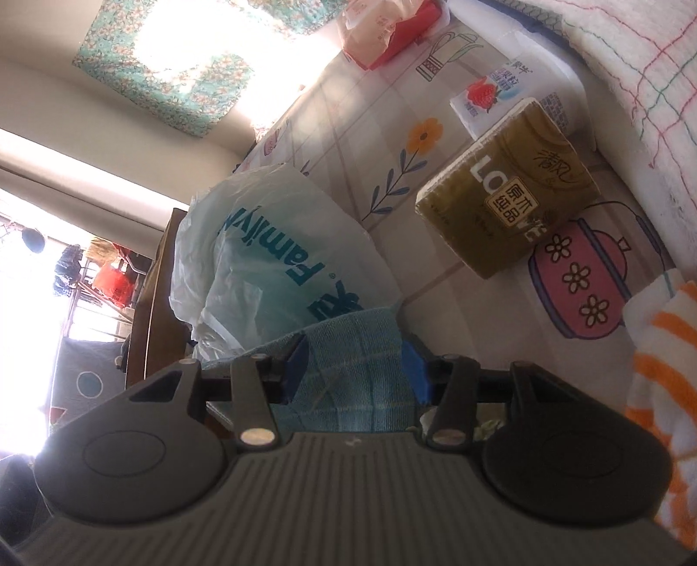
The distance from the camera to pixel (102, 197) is 132.1 centimeters.
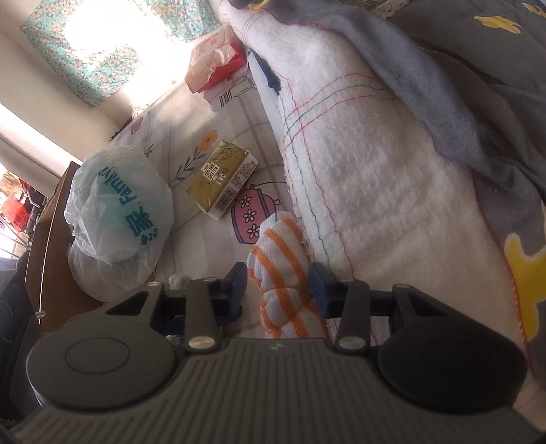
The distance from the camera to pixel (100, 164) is 30.5 centimeters.
